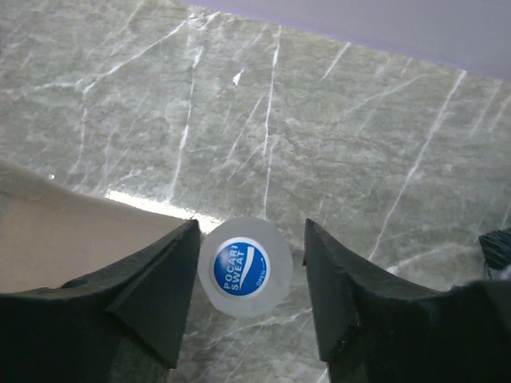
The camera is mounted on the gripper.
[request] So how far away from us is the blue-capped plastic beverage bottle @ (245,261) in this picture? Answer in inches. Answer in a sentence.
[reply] The image puts the blue-capped plastic beverage bottle @ (245,261) at a depth of 5.8 inches.
